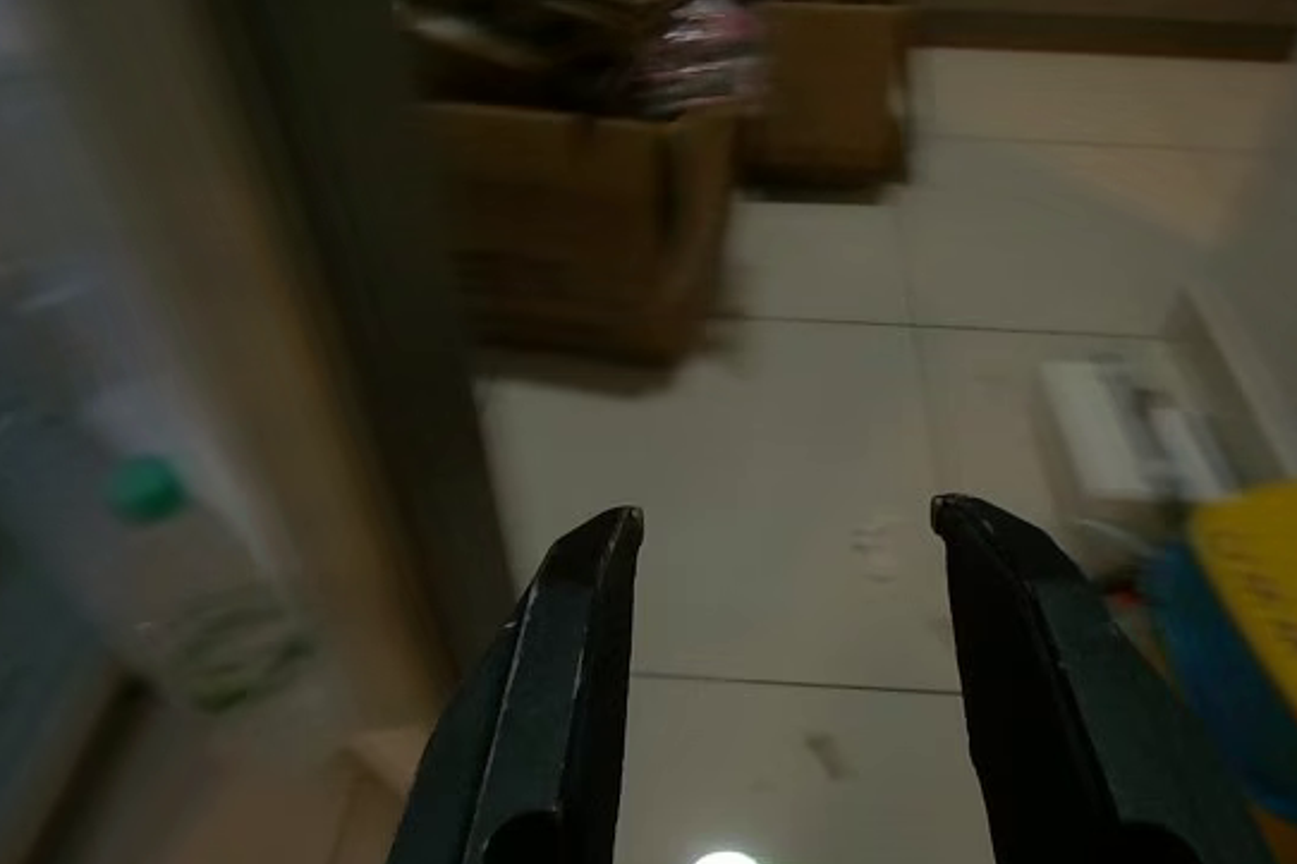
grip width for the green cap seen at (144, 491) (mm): 31
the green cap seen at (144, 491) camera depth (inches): 17
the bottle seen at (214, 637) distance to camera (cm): 48
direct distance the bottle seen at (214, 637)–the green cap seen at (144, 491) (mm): 98
